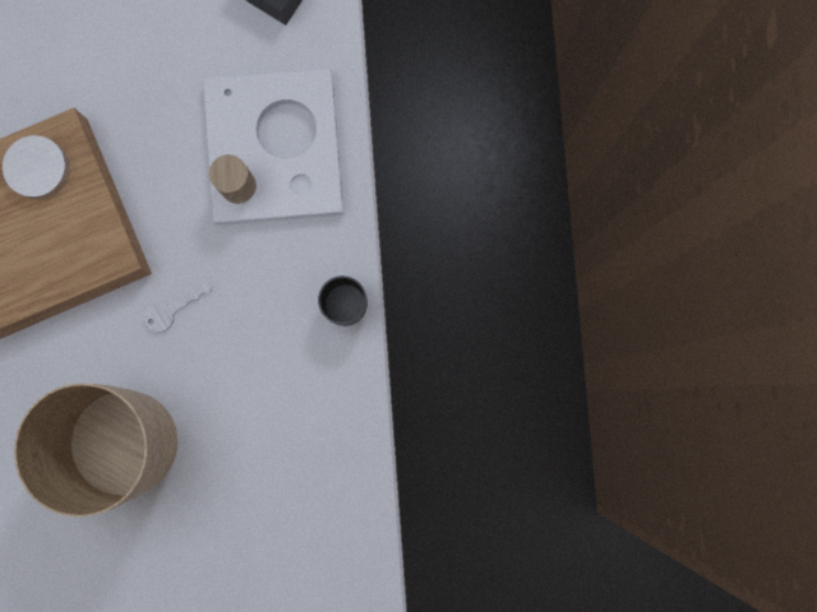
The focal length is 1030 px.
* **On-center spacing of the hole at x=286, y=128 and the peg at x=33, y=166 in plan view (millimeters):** 160
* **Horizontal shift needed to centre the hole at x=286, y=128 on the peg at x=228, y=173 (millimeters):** 50
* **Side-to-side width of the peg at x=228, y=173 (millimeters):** 24
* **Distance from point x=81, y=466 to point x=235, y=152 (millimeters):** 228
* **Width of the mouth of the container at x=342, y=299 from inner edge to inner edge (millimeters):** 28
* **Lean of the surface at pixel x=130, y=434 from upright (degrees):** 90
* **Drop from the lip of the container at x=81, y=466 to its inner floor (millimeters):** 86
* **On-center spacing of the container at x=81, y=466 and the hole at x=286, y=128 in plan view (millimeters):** 232
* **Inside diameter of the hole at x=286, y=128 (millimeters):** 40
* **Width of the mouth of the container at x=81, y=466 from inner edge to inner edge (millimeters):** 73
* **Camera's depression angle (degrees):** 85
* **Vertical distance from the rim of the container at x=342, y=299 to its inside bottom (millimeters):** 32
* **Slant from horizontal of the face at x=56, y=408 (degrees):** 88
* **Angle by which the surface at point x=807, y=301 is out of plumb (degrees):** 0
